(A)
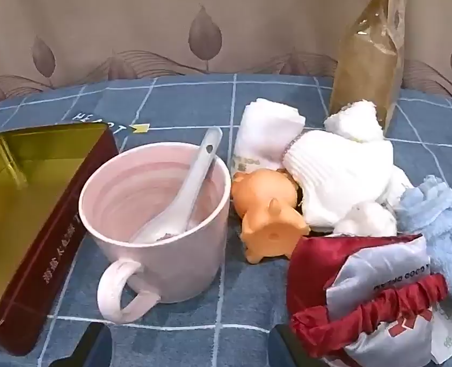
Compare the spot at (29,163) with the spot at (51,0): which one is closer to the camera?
The spot at (29,163).
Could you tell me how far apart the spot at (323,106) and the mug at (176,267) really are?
0.335 meters.
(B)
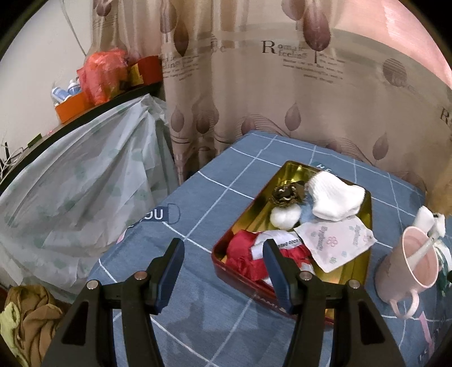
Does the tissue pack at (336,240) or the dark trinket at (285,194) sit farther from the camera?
The dark trinket.
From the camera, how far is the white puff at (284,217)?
0.230 meters.
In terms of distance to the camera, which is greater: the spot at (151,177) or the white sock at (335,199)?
The spot at (151,177).
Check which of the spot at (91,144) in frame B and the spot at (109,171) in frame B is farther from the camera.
The spot at (109,171) in frame B.
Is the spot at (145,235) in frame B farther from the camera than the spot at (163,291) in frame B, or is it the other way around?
The spot at (145,235) in frame B.
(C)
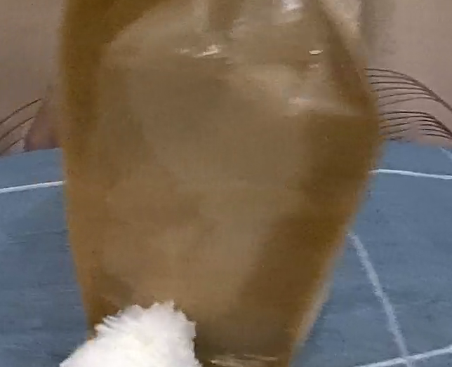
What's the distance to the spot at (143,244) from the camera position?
0.105 meters.
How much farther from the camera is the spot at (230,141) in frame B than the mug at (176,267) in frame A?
0.398 meters.
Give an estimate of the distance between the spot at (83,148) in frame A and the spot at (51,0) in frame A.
0.294 meters.
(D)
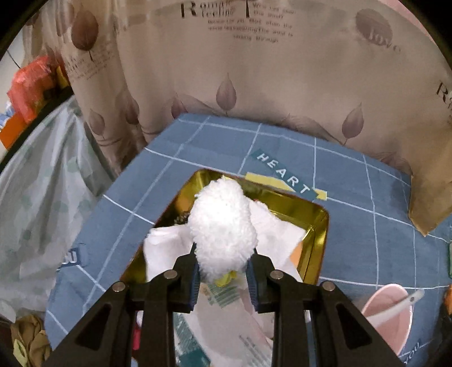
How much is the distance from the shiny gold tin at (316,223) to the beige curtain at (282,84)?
0.264 meters.
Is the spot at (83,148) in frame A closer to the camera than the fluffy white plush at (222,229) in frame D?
No.
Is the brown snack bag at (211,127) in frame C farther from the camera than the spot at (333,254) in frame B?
No.
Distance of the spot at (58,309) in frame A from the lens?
0.215 meters.
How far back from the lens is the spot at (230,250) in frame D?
0.092 meters.
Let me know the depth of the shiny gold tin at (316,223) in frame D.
0.191 meters.
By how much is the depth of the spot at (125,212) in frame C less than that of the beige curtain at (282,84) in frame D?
0.174 meters.
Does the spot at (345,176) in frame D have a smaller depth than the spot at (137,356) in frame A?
No.
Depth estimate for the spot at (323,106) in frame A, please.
0.432 meters.
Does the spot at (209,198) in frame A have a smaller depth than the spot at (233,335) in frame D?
No.
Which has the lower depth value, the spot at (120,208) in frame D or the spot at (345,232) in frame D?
The spot at (345,232) in frame D.
